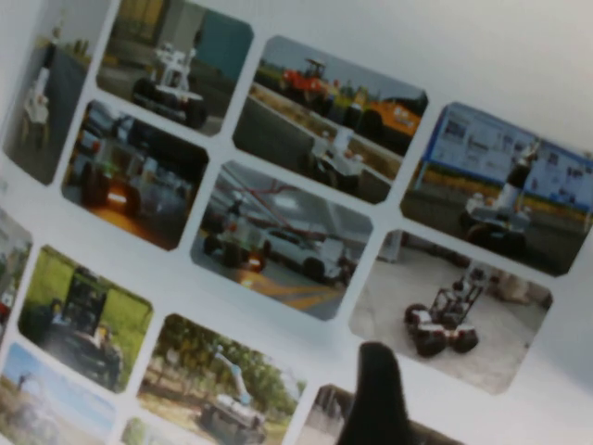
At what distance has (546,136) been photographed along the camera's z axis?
144 millimetres

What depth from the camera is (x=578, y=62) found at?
0.142 m

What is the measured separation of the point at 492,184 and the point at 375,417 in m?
0.084

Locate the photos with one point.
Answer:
(279, 241)

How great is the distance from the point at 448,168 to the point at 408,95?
0.074ft

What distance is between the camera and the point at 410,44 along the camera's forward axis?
15.3 centimetres

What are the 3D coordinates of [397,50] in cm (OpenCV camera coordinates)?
(2.8, -5.0, 15.4)

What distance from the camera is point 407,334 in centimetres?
15.4

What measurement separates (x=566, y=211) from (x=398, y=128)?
48 millimetres

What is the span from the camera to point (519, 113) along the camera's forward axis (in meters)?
0.146

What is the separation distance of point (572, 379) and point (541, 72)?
0.078 meters

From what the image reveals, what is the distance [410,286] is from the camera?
15.4 cm

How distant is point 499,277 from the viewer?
5.84 inches

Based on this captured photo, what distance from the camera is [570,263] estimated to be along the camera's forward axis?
14.4 centimetres

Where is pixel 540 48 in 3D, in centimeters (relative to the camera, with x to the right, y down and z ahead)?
(6.2, -4.7, 14.4)
